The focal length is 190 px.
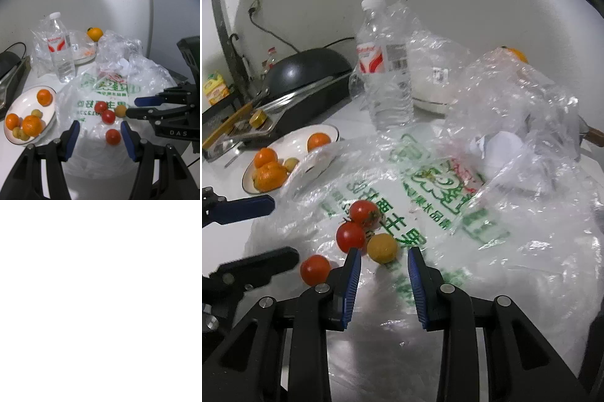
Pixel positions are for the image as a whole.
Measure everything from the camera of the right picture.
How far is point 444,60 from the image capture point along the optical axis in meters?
0.267

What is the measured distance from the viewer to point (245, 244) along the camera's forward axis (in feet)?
0.578

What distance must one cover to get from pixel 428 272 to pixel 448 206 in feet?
0.342

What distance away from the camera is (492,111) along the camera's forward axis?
0.165m

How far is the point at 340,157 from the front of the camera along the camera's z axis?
0.206 m

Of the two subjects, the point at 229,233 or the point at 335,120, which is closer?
the point at 229,233

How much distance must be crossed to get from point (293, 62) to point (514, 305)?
1.970 ft

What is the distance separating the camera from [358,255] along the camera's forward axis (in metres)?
0.109

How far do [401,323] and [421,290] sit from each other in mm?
62

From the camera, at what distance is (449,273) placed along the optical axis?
14.3 cm

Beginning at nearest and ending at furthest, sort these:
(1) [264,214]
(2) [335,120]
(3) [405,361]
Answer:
(3) [405,361]
(1) [264,214]
(2) [335,120]

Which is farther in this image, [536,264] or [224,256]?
[224,256]

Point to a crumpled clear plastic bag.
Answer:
(448,191)

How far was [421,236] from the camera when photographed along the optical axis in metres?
0.170

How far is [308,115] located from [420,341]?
1.544ft

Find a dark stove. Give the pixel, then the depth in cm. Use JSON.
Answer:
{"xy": [306, 74], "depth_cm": 35.9}

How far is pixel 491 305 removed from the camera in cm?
7.1

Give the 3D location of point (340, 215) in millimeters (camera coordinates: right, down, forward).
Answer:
(-67, 15, 196)

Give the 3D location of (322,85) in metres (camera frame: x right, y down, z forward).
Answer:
(-0.181, -0.274, 0.359)
